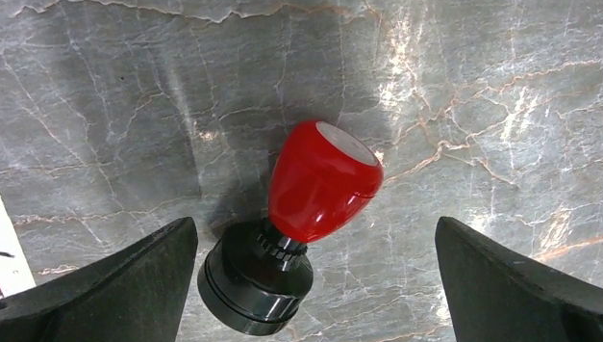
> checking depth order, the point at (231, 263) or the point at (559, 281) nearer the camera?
The point at (559, 281)
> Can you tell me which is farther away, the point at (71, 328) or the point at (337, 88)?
The point at (337, 88)
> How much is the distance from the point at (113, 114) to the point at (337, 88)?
7.6 cm
